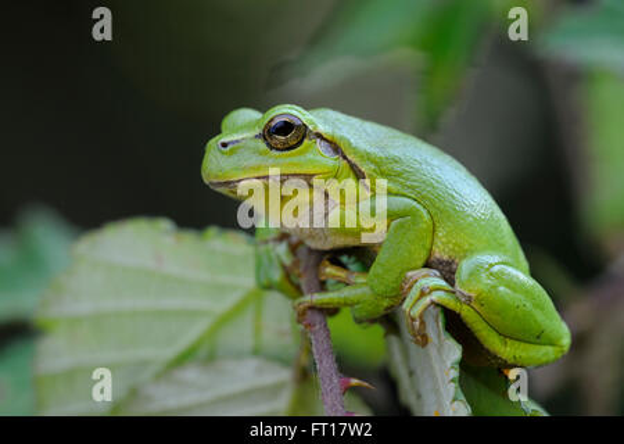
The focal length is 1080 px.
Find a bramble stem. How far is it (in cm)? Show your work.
Pixel: (321, 336)
Edges: (304, 246), (334, 415)
Size in pixels = √((334 − 304)² + (415 − 246)²) = 172 px
Real size ≈ 1.6 cm
Depth = focal length × real size ÷ size in pixels = 1080 × 1.6 ÷ 172 = 10.0 cm
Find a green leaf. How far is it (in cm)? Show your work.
Pixel: (151, 311)
Edges: (38, 344), (279, 294)
Size in pixels = √((279 − 38)² + (344 − 294)²) = 246 px
Real size ≈ 3.1 cm
Depth = focal length × real size ÷ size in pixels = 1080 × 3.1 ÷ 246 = 13.6 cm
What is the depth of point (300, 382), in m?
0.125
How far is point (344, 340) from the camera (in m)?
0.140
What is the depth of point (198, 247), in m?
0.140
